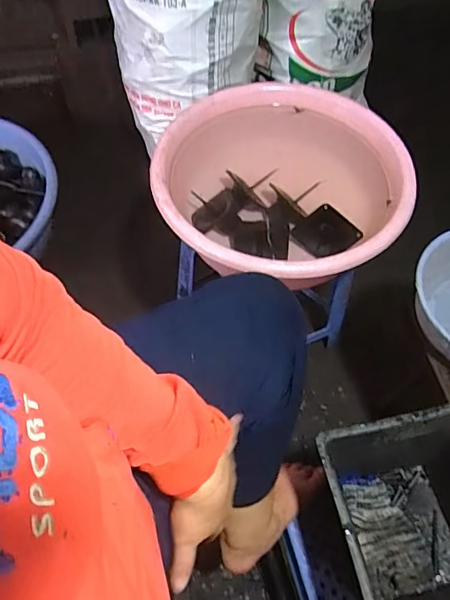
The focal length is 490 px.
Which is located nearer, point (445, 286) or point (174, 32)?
point (445, 286)

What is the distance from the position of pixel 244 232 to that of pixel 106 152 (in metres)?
0.912

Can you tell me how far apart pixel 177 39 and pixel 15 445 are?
1.204 meters

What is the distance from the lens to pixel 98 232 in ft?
4.728

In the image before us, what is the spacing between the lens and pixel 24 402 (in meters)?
0.217

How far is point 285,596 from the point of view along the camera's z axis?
96.6 centimetres

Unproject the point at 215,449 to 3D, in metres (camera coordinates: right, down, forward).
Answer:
(-0.008, 0.119, 0.390)

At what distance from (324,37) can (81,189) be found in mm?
870

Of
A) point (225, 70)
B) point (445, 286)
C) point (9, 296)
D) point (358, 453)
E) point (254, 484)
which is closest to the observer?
point (9, 296)

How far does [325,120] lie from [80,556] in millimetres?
896

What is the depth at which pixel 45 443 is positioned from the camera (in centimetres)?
22.0

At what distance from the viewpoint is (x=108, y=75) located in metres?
1.509

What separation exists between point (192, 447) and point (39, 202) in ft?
3.592

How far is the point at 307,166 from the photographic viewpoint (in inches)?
39.41

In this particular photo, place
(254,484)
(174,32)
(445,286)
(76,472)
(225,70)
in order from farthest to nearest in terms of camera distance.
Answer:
(225,70) → (174,32) → (445,286) → (254,484) → (76,472)

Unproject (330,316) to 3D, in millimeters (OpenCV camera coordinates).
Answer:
(247, 38, 1133)

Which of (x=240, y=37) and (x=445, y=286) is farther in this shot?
(x=240, y=37)

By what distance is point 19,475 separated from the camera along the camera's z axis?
0.199 m

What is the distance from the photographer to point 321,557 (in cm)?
73.7

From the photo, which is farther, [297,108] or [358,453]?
[297,108]

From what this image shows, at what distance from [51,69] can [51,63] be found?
0.020 metres

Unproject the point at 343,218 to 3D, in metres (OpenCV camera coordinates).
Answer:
(0.203, -0.139, 0.835)

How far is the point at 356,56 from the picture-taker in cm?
149.4
